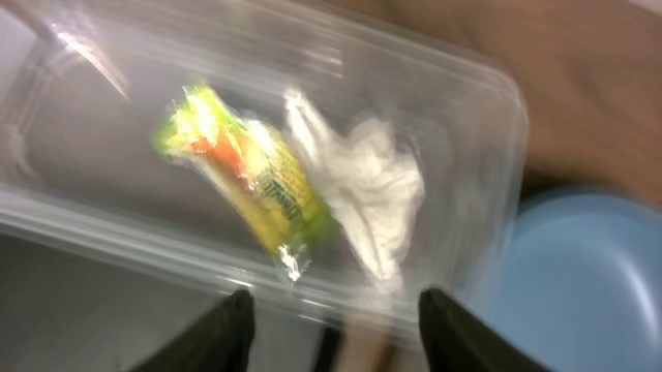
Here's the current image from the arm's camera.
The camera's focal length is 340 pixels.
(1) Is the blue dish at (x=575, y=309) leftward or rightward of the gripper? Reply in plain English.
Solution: Should be right.
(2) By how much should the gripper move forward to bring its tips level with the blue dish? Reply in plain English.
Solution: Estimated 12.3 cm.
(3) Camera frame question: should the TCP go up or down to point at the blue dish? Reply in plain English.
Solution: Move the hand down.
